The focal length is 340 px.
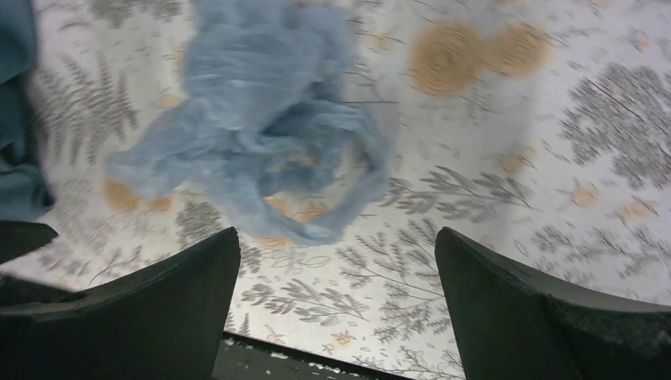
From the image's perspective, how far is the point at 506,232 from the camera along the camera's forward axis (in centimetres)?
22.5

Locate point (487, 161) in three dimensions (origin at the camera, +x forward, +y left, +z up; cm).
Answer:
(22.0, -9.6, 2.1)

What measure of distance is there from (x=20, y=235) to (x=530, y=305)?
0.768 feet

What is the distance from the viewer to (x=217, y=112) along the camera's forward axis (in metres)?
0.168

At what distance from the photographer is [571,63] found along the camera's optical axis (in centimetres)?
19.7

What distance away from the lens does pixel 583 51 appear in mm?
195

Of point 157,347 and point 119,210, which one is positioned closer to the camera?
point 157,347

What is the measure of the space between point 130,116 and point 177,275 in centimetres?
24.8

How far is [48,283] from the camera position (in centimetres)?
35.5

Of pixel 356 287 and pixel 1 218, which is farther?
pixel 1 218

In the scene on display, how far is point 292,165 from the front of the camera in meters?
0.209

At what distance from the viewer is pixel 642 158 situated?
0.646 feet

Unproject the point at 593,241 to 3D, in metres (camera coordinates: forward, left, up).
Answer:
(0.212, -0.159, -0.030)

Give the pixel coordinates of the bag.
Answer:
(261, 119)

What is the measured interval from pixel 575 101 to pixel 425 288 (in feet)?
0.501

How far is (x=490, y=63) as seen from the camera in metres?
0.208

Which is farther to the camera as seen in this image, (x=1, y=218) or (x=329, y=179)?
(x=1, y=218)

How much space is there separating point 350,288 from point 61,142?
0.969 feet
